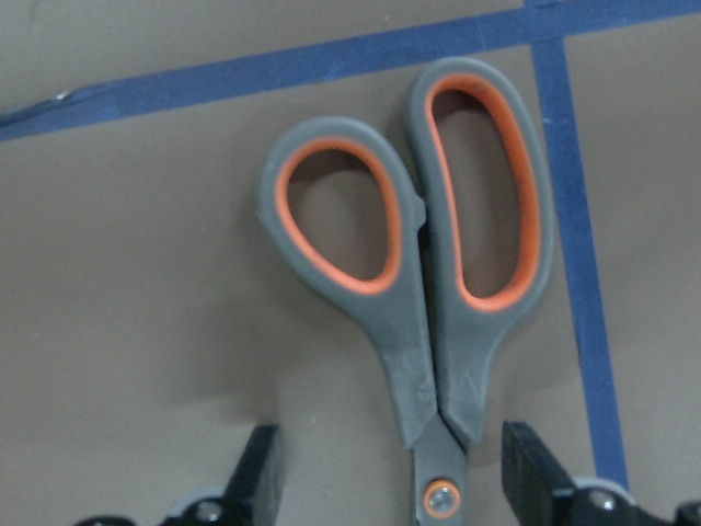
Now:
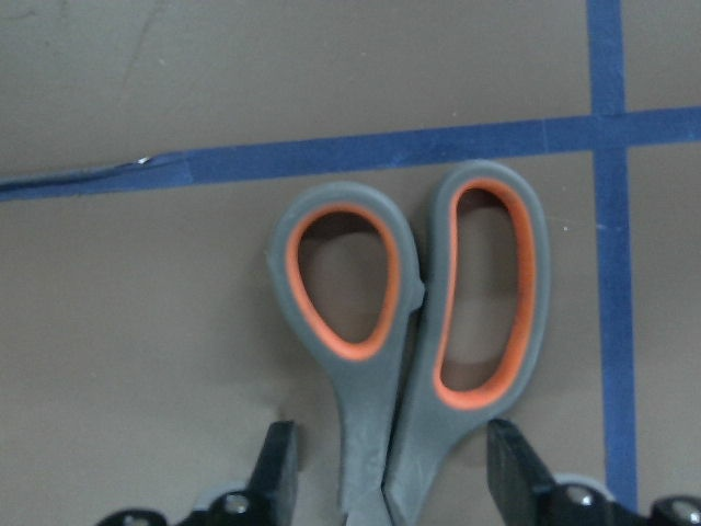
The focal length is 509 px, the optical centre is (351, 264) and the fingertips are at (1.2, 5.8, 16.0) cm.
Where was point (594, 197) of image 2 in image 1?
[537, 91]
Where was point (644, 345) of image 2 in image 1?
[604, 235]
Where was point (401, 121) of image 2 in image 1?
[332, 30]
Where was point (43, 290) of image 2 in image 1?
out of view
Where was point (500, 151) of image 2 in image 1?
[437, 53]
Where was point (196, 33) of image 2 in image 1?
out of view
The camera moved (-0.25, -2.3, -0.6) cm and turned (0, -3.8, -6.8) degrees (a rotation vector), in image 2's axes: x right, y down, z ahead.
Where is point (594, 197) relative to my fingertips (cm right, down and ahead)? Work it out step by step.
In image 1: (537, 91)
Lens distortion: small
Corrected for the turn = (537, 91) rotated by (0, 3.8, 6.8) degrees = (596, 112)
Parallax in y = 112 − 197 = -85 px
Pixels from centre = 112 − 264 = -152 px
Depth = (focal length × move down − pixels from centre × move ahead) / parallax = (509 × (-2.3) − (-152) × (-0.6)) / (-85) = (-1170.7 − 91.2) / (-85) = -1261.9 / (-85) = 14.8 cm
Right of the camera = (x − centre x) × depth / focal length = (594 − 351) × 14.8 / 509 = 7.1 cm
Down from the camera = (y − centre y) × depth / focal length = (197 − 264) × 14.8 / 509 = -1.9 cm
From the fingertips = (right, down, depth) − fingertips = (7.1, -1.9, 14.8) − (1.2, 5.8, 16.0) = (5.9, -7.7, -1.2) cm
Between the fingers? no
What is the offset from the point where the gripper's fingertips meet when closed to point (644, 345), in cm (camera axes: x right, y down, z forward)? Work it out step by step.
In image 1: (604, 235)
Lens distortion: small
Corrected for the turn = (604, 235) rotated by (0, 3.8, 6.8) degrees = (649, 267)
Parallax in y = 267 − 345 = -78 px
Pixels from centre = 267 − 264 = 3 px
Depth = (focal length × move down − pixels from centre × move ahead) / parallax = (509 × (-2.3) − 3 × (-0.6)) / (-78) = (-1170.7 − (-1.8)) / (-78) = -1168.9 / (-78) = 15.0 cm
Right of the camera = (x − centre x) × depth / focal length = (644 − 351) × 15.0 / 509 = 8.6 cm
Down from the camera = (y − centre y) × depth / focal length = (345 − 264) × 15.0 / 509 = 2.4 cm
From the fingertips = (right, down, depth) − fingertips = (8.6, 2.4, 15.0) − (1.2, 5.8, 16.0) = (7.4, -3.4, -1.0) cm
Between the fingers? no
